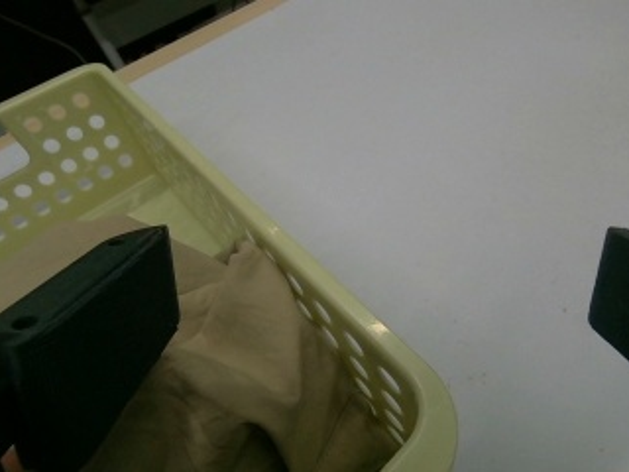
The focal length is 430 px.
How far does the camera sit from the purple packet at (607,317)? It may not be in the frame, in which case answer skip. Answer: skip
Point to the cloth. It may not be in the frame, in which case answer skip. Answer: (260,345)
Straight-line distance, the bare table at (484,148) to the surface at (291,181)? It may not be in the frame, in which case answer skip. Answer: 12.5 cm.
ok so the surface at (211,142) and the surface at (584,288), which one is further away from the camera in this shot Answer: The surface at (211,142).
